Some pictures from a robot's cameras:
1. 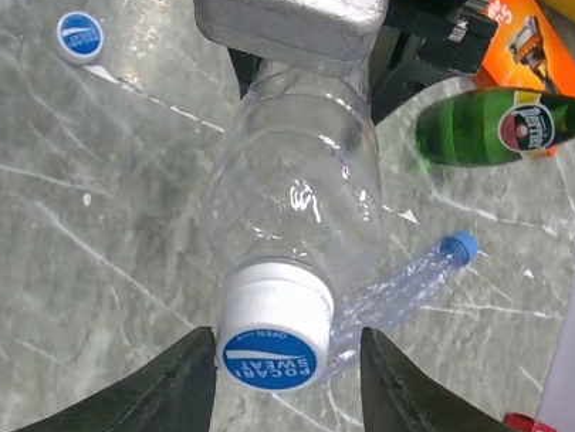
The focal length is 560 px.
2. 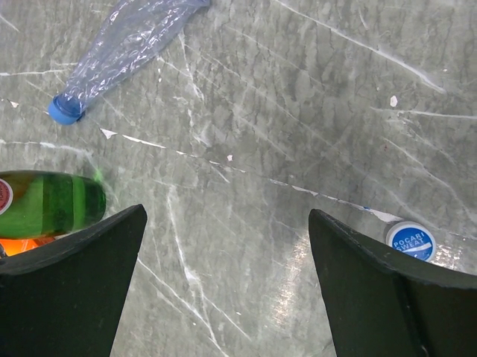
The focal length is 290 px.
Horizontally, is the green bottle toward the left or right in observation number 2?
left
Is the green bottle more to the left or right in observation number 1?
right
